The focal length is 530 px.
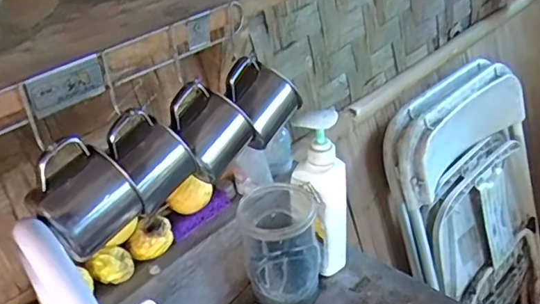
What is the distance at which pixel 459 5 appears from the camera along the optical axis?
119.7cm

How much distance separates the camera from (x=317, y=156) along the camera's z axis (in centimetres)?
65.8

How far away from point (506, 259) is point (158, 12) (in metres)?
0.984

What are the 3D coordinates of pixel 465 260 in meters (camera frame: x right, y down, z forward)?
(0.411, 0.227, 1.092)

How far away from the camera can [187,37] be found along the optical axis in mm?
458

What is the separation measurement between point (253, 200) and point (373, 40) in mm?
450

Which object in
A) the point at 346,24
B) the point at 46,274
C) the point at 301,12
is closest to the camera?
the point at 46,274

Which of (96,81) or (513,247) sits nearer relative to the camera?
(96,81)

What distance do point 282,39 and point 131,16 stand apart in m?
0.377

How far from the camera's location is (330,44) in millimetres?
901

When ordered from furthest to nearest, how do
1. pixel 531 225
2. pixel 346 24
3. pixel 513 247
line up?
pixel 531 225 → pixel 513 247 → pixel 346 24

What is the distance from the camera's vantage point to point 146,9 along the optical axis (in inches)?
18.78

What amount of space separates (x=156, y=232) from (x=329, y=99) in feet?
1.345

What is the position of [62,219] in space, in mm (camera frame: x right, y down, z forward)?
(-147, 48, 376)

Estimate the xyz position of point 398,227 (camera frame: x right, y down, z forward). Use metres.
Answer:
(0.253, 0.147, 1.027)

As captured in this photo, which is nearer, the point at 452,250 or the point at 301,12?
the point at 301,12

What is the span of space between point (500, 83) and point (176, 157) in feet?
2.823

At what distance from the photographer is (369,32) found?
3.227 feet

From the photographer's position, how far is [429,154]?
3.223ft

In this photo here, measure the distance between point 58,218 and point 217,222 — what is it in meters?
0.344

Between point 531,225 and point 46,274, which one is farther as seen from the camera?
point 531,225

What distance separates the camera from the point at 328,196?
681mm

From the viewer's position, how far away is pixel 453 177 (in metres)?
1.077
